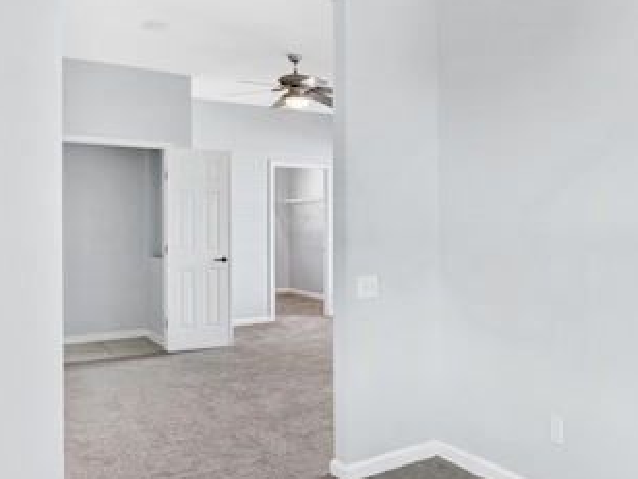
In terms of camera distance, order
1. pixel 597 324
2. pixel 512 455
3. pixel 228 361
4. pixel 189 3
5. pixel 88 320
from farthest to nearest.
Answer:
pixel 88 320
pixel 228 361
pixel 189 3
pixel 512 455
pixel 597 324

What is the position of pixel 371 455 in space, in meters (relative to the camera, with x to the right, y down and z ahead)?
(0.29, 1.13, 3.37)

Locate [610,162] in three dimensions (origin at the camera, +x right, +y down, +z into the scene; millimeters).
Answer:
(1216, -321, 2493)

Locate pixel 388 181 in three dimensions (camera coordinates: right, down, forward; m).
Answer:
(0.38, -0.31, 3.40)

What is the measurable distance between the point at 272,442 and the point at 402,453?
90 cm

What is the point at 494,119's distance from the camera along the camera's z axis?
123 inches

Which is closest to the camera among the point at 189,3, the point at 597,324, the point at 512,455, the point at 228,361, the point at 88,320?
the point at 597,324

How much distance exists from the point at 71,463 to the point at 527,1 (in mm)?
3457

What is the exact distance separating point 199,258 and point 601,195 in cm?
523

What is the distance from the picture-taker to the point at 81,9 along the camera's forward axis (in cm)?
509

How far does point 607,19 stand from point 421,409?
7.30 feet

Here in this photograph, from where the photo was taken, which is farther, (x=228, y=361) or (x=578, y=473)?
(x=228, y=361)

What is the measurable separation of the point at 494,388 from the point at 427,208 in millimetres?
1040

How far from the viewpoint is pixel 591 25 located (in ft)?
8.42

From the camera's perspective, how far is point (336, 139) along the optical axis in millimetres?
3374

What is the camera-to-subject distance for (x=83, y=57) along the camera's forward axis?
21.6 feet

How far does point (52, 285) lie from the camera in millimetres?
2703

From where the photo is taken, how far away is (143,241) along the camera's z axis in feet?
26.2

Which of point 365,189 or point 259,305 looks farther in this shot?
point 259,305

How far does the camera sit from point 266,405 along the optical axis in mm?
4841

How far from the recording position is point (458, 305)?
3403 millimetres

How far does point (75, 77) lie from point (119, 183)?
150 centimetres
